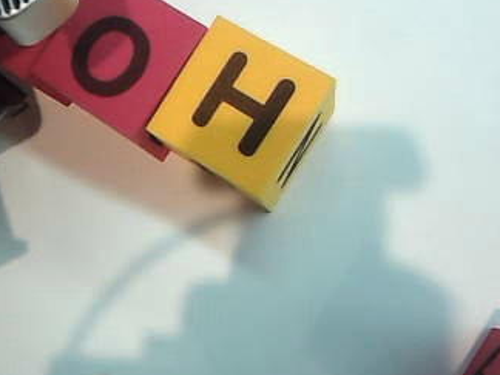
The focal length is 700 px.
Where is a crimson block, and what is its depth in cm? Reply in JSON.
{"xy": [121, 51], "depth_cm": 25.8}
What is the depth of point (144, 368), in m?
0.289
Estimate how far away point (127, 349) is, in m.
0.291
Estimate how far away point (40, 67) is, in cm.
26.4
